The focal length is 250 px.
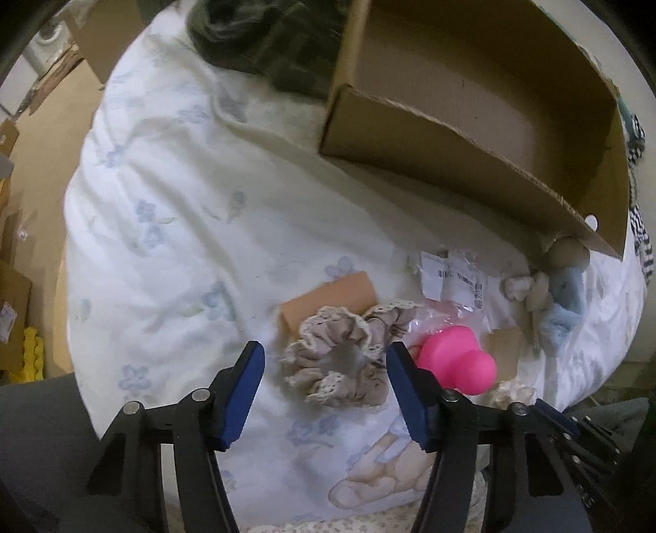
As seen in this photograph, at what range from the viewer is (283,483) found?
0.399 ft

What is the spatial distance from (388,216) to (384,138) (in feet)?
0.187

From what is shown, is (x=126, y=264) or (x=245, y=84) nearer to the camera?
(x=126, y=264)

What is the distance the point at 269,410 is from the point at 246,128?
0.175m

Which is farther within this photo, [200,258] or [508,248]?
[508,248]

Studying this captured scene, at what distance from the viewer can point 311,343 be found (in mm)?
117

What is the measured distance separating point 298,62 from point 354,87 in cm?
12.7

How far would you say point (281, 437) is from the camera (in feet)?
0.413

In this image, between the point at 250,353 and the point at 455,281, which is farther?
the point at 455,281

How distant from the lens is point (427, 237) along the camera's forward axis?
0.155m

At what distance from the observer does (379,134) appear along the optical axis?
0.099 m

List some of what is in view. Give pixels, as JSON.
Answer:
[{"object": "cardboard box", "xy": [472, 135]}, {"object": "beige lace scrunchie", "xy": [340, 363]}]

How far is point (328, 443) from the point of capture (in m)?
0.129

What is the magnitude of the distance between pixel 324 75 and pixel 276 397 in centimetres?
22.2

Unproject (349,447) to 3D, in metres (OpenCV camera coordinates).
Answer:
(0.015, 0.105, 0.131)

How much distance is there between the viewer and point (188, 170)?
0.425 feet

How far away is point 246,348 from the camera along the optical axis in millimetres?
103

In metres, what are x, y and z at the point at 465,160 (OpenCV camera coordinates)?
(0.064, -0.054, 0.094)
